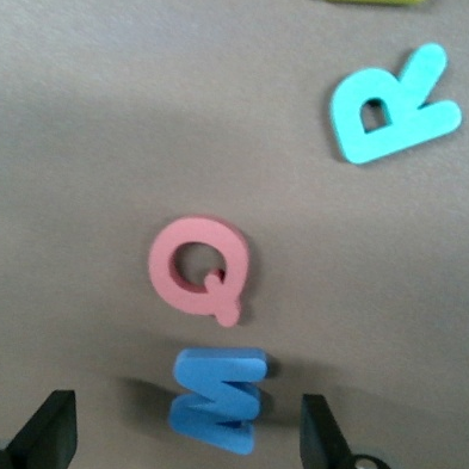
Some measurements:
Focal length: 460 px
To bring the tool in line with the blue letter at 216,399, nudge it right.
